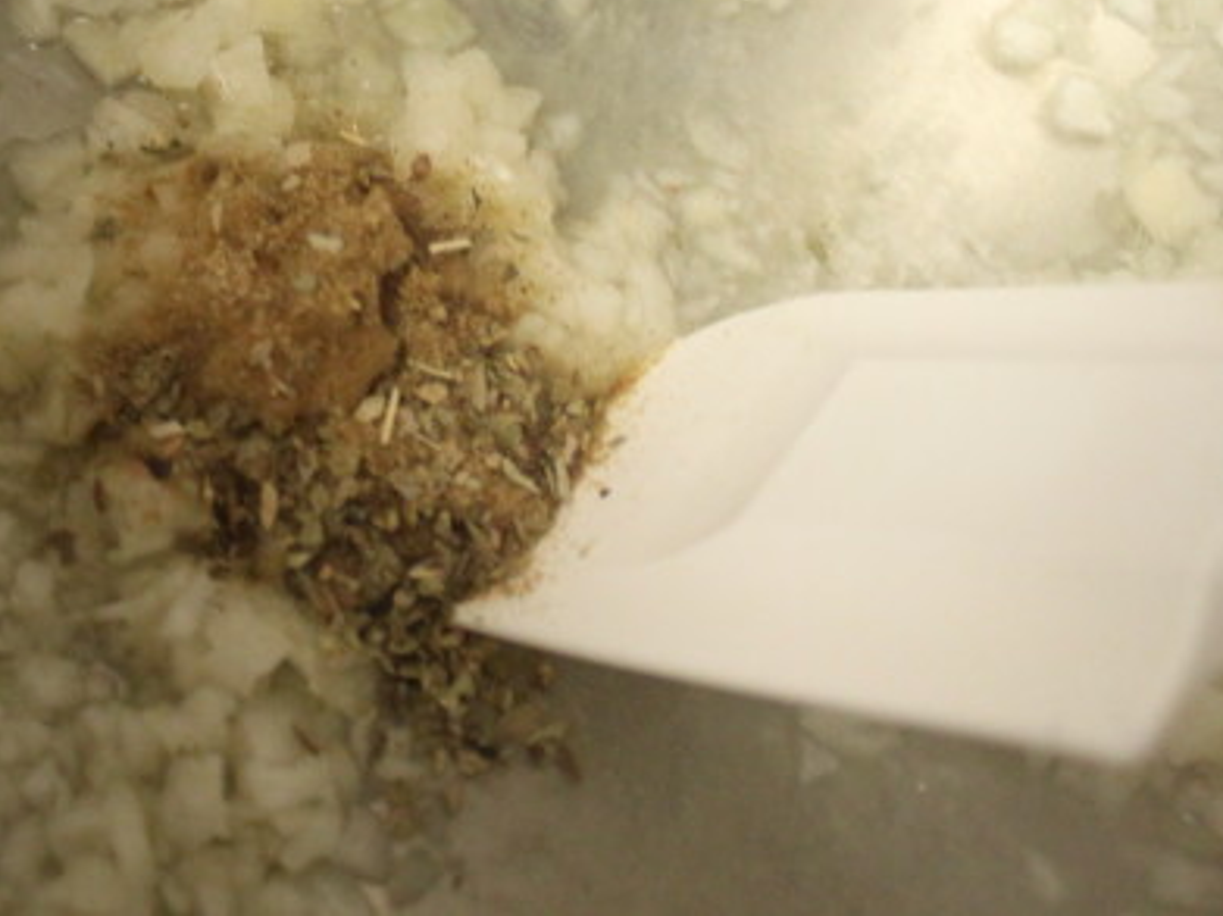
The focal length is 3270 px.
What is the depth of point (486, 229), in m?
0.282
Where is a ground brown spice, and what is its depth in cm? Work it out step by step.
Position in the image: (345, 404)
Endpoints: (195, 154), (558, 754)
Span in the image = sqrt((558 - 195)^2 + (754 - 154)^2) = 701 px
Actual span ≈ 5.8 cm
Distance = focal length * actual span / span in the image = 3270 * 5.8 / 701 = 27.1 cm
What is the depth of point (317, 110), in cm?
29.0
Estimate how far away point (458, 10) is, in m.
0.300
